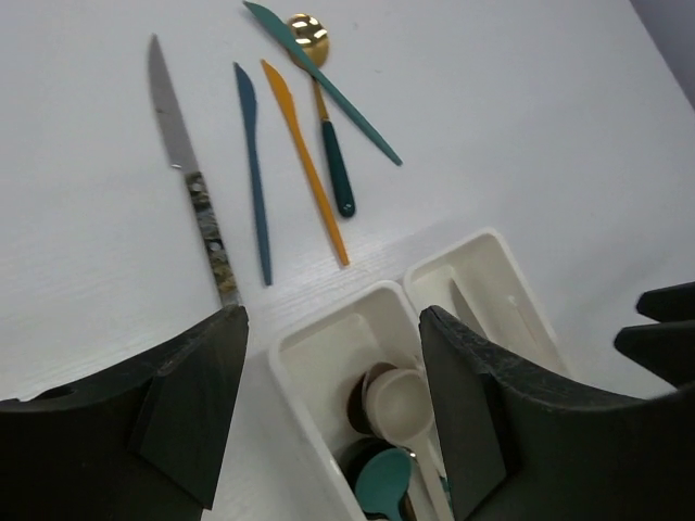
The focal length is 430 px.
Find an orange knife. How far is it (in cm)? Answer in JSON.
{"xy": [306, 157], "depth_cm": 34.4}
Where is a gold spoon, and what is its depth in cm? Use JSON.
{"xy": [306, 32], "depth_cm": 36.2}
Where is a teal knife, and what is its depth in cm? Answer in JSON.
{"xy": [330, 87], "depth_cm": 36.8}
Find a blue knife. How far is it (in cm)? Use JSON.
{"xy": [253, 163], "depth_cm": 32.9}
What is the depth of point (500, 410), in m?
0.073
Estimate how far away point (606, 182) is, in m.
0.473
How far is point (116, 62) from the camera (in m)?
0.312
